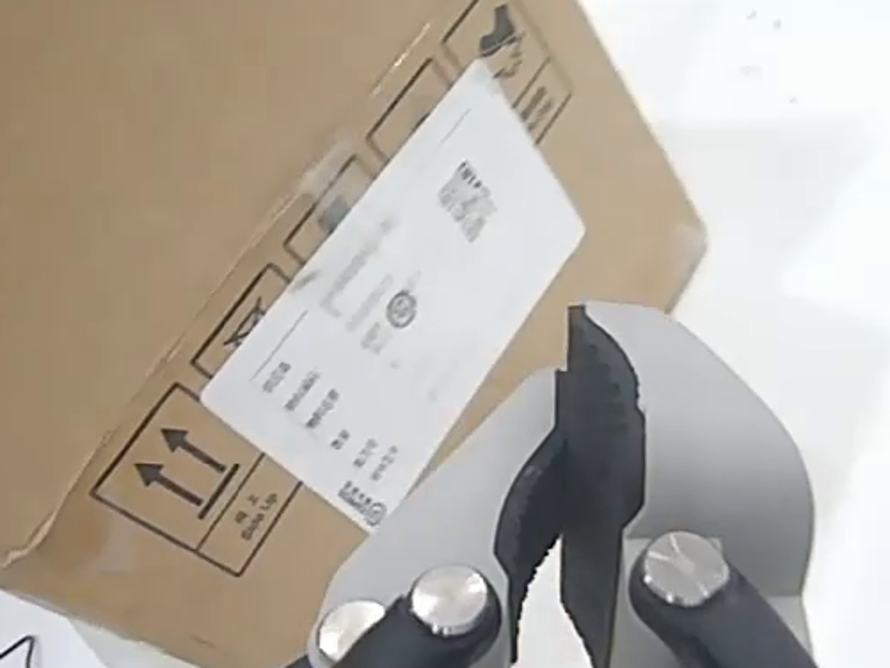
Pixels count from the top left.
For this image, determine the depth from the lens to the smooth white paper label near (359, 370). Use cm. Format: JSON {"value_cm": 24.5}
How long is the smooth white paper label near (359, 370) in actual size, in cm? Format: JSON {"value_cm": 12.4}
